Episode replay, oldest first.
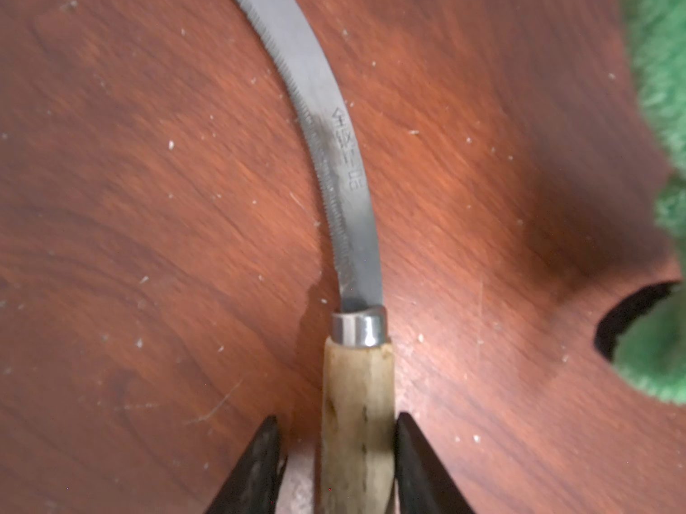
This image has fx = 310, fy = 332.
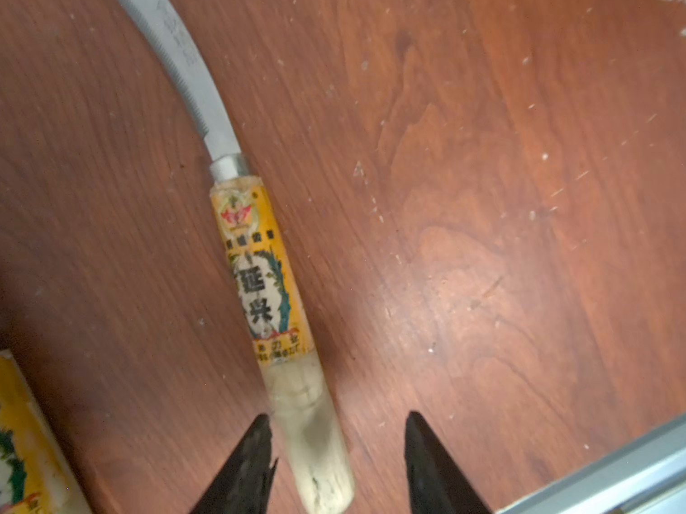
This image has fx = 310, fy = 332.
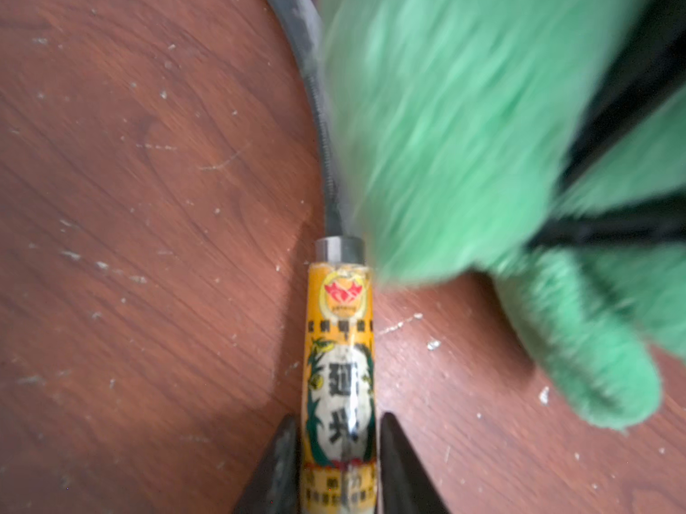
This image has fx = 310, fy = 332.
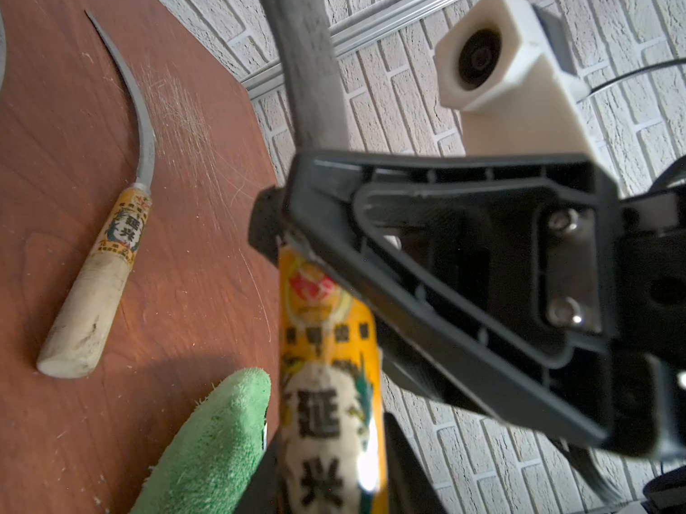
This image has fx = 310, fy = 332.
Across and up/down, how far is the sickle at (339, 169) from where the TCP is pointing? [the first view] Left: 1 mm, up: 67 mm
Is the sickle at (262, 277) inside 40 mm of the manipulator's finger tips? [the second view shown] No
